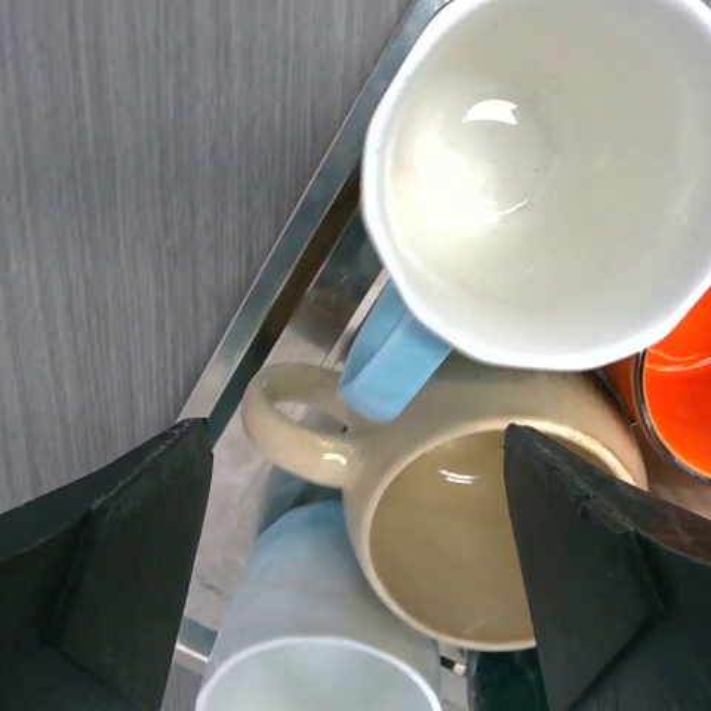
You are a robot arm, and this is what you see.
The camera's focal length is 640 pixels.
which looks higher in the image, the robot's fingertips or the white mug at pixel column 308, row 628 The robot's fingertips.
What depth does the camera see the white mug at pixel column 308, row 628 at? 21.2 cm.
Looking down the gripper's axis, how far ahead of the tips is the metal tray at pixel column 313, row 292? 10.3 cm.
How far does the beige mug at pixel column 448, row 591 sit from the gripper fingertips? 9.3 cm.
